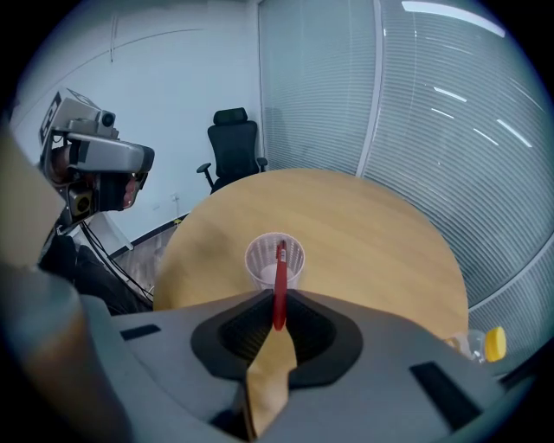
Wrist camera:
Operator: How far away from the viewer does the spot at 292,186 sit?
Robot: Around 0.541 metres
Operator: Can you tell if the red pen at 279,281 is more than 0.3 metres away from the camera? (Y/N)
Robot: N
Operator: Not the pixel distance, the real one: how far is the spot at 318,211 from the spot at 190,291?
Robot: Around 0.405 metres
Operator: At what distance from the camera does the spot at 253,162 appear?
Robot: Around 1.352 metres
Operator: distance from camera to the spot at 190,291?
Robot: Around 0.219 metres
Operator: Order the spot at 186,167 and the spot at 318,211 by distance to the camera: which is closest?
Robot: The spot at 318,211
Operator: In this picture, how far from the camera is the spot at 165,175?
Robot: Around 1.103 metres
